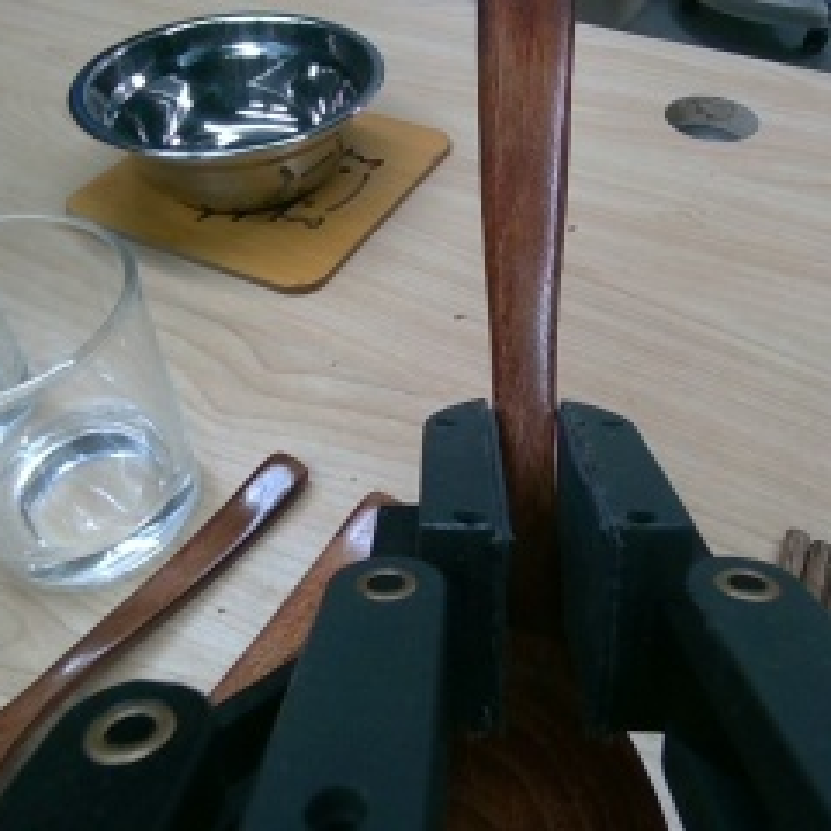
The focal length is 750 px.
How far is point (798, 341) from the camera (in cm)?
28.9
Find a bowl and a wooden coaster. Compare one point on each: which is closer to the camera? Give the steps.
Bowl: at (223, 95), depth ≈ 35.7 cm
Wooden coaster: at (285, 247), depth ≈ 32.2 cm
Compare the depths: 32.2 < 35.7
Closer: wooden coaster
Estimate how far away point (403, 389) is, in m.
0.273
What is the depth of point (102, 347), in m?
0.168
